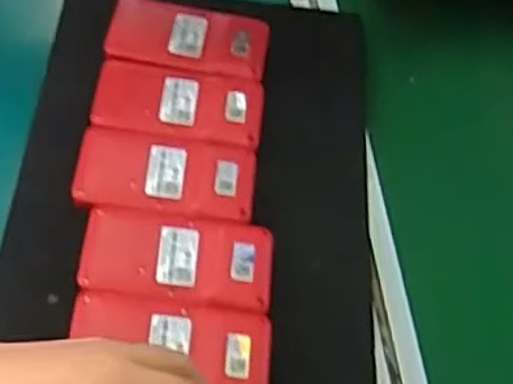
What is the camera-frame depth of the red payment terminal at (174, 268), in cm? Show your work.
Edge pixels: (82, 246), (272, 271)
Physical size across the view ≈ 12.6 cm
Apparent size = sqrt((272 - 82)^2 + (271 - 246)^2) = 192 px
Focal length ≈ 770 px
Depth = focal length * physical size / apparent size = 770 * 12.6 / 192 = 50.5 cm
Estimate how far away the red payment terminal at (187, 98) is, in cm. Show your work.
Edge pixels: (94, 92), (262, 118)
Physical size across the view ≈ 12.6 cm
Apparent size = sqrt((262 - 94)^2 + (118 - 92)^2) = 170 px
Depth = focal length * physical size / apparent size = 770 * 12.6 / 170 = 57.1 cm
